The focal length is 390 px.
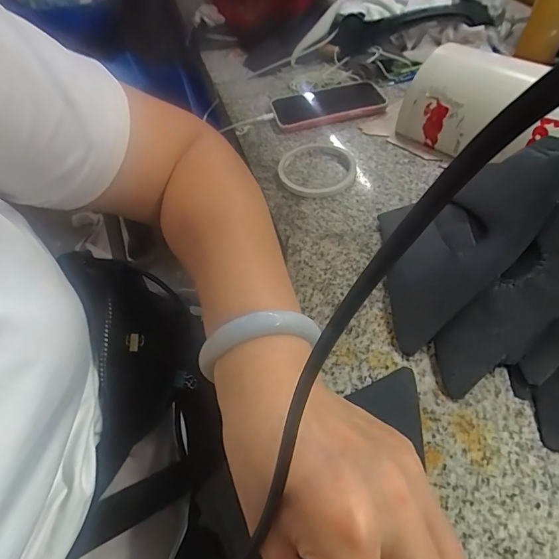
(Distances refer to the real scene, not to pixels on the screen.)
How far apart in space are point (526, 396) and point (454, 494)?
0.249ft

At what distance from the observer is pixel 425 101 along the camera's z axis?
1.505ft

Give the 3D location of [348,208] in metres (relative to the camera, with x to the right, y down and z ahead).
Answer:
(0.073, -0.075, 0.421)

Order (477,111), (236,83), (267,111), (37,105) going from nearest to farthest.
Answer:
(37,105) → (477,111) → (267,111) → (236,83)

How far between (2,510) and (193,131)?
25.4cm

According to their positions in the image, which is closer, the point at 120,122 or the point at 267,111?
the point at 120,122

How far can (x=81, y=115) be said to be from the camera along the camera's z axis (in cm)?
23.3

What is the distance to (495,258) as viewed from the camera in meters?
0.252

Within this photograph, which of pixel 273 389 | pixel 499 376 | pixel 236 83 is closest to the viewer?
pixel 273 389

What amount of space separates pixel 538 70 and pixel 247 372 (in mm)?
478

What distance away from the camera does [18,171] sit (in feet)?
0.741

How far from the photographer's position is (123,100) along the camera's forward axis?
0.258 m

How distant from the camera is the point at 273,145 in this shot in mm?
506

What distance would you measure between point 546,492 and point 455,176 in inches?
8.33

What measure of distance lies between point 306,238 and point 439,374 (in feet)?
0.483

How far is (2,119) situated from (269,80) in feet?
1.562

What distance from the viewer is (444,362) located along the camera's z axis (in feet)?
0.809

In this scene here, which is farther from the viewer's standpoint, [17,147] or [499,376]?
[499,376]

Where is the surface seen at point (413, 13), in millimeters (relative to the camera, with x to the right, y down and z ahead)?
(209, -415, 617)

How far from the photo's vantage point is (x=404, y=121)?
51.1 cm

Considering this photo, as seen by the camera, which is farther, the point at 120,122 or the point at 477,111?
the point at 477,111

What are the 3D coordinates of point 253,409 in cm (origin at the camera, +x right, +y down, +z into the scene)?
(-1.2, 6.0, 18.2)

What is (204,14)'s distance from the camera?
75.1cm
